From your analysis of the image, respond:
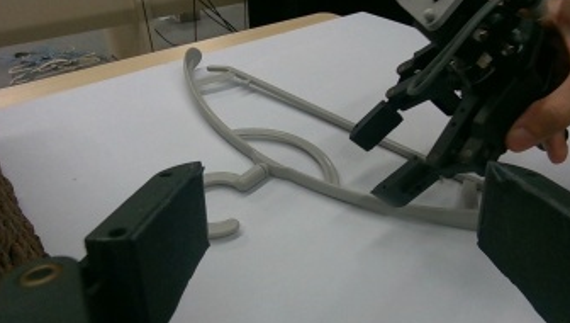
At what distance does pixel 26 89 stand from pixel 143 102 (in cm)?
17.9

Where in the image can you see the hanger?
(294,143)

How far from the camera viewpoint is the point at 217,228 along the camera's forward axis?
25.7cm

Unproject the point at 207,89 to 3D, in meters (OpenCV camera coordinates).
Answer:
(-0.087, -0.083, 0.428)

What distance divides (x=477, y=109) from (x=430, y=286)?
4.45 inches

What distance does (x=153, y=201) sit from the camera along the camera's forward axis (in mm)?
79

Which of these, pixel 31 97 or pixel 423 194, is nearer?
pixel 423 194

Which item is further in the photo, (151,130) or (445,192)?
(151,130)

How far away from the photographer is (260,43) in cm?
54.4

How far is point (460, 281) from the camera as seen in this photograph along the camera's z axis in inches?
9.00

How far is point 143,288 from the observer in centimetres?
7.1

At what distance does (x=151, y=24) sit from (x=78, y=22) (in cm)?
28.0

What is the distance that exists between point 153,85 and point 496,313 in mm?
397

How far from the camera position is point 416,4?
0.21 metres

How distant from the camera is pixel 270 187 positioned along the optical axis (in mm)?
297

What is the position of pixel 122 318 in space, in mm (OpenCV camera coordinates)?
(-30, 30, 72)

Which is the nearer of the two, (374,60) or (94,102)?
(94,102)

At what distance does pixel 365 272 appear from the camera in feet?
0.77
